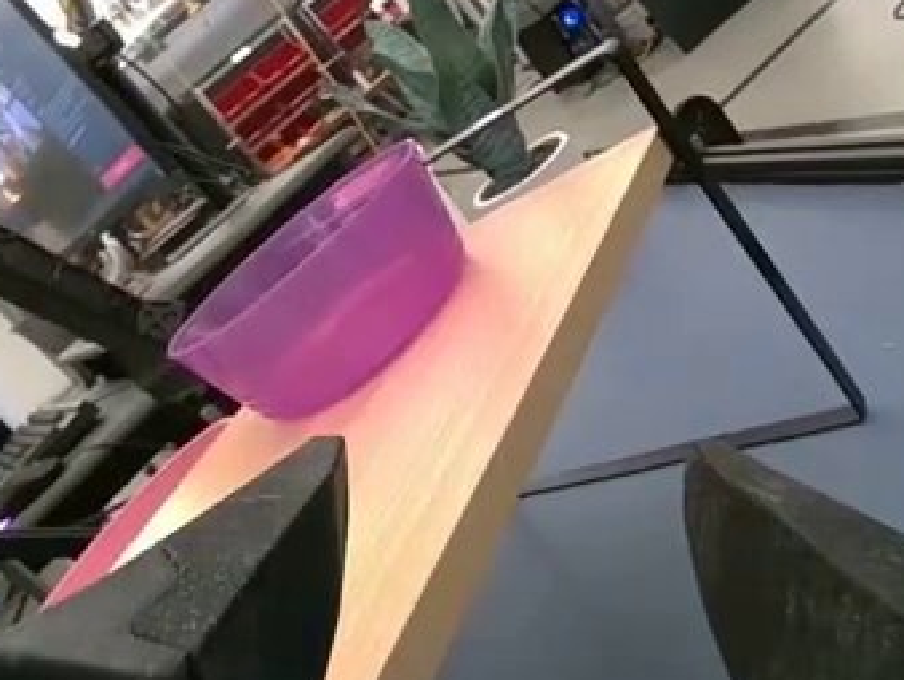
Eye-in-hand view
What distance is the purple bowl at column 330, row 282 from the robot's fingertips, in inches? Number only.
6.1
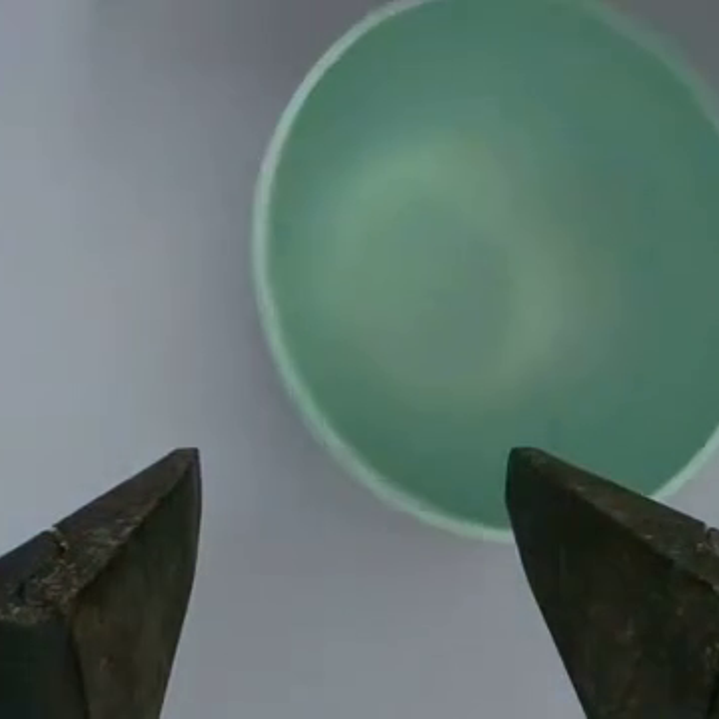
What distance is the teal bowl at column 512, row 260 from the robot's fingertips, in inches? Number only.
6.9
